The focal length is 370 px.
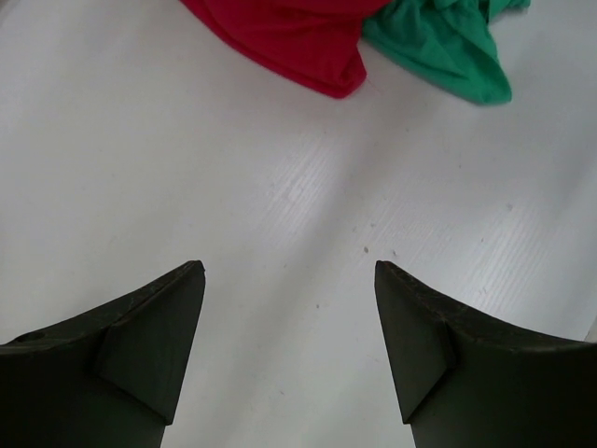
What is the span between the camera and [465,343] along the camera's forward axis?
0.223 feet

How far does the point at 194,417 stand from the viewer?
1.100 ft

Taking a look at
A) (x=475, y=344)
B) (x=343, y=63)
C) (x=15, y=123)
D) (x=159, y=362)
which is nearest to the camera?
(x=475, y=344)

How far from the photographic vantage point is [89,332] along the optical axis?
0.08 m

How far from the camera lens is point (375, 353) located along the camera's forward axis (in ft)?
1.10

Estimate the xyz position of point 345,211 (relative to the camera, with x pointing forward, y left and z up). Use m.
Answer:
(0.358, -0.043, 0.017)

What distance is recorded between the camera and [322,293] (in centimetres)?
34.6

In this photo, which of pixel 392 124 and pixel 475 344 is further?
pixel 392 124

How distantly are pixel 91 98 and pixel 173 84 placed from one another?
9.1 centimetres

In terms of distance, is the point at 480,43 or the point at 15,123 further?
the point at 15,123

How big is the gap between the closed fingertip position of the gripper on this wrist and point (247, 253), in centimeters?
21.2

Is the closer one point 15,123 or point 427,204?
point 427,204

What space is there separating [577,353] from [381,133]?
0.35 metres

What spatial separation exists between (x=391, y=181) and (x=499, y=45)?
187 mm

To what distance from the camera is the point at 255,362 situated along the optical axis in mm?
340

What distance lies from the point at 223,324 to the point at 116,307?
0.26m

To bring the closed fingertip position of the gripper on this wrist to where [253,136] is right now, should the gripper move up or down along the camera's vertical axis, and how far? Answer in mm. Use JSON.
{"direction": "up", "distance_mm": 111}

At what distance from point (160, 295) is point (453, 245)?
30.4 cm

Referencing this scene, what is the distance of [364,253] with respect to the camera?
35.0 centimetres

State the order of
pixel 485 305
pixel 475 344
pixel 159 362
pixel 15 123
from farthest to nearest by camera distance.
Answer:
pixel 15 123 > pixel 485 305 > pixel 159 362 > pixel 475 344

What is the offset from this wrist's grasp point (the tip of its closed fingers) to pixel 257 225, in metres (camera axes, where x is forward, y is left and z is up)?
(0.211, 0.037, 0.020)

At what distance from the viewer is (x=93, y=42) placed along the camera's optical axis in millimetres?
405

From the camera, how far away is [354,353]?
1.103 feet

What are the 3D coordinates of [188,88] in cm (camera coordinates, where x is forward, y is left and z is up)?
(38.8, 12.0, 15.1)

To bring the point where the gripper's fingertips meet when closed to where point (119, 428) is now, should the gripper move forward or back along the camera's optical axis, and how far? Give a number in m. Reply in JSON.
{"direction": "back", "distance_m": 0.067}

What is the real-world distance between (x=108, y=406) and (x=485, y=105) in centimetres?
40.2

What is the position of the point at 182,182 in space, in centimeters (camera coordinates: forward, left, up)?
(37.2, 12.1, 4.8)
